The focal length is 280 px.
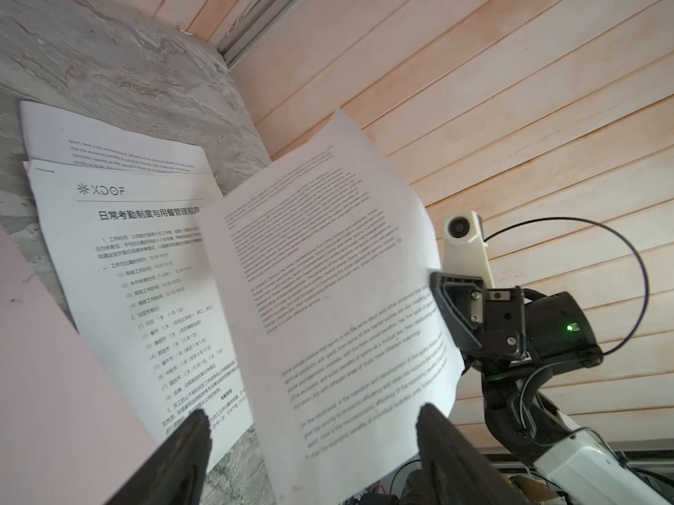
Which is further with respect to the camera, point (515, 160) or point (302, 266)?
point (515, 160)

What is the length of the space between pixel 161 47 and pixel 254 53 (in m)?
0.228

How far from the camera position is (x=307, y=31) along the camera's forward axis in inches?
21.50

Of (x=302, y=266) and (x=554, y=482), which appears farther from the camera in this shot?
(x=554, y=482)

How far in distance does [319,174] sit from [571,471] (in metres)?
0.387

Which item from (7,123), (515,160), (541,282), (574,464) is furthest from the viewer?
(541,282)

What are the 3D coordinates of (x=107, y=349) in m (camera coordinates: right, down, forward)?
(-0.196, 0.078, 0.221)

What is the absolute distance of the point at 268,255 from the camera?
0.248 metres

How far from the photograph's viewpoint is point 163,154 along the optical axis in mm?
339

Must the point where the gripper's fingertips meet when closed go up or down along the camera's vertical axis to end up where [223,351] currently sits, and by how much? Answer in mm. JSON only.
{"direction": "down", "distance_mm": 56}

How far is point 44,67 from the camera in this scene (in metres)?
0.252

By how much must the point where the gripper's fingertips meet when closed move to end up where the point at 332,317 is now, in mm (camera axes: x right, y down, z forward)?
(4, -5, 132)

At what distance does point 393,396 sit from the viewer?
20.4 cm

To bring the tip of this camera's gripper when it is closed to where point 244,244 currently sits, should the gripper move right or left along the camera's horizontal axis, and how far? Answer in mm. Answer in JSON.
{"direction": "left", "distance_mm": 78}

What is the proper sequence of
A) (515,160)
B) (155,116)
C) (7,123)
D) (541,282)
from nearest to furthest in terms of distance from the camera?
(7,123) → (155,116) → (515,160) → (541,282)

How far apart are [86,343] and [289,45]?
1.906 feet

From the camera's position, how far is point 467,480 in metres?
0.065

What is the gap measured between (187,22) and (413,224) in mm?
529

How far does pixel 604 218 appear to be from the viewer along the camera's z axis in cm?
51.5

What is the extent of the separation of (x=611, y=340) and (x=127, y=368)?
0.769m

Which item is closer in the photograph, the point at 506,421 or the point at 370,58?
the point at 506,421

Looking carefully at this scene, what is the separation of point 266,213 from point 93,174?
17.5 centimetres

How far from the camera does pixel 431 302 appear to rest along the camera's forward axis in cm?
23.7

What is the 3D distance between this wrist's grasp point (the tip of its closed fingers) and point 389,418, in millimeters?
129

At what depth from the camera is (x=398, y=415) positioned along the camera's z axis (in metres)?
0.200

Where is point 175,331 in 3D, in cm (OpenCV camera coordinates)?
(-16.9, 7.8, 27.8)

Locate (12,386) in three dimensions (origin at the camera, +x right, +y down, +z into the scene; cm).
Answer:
(-21.4, 8.2, 16.4)
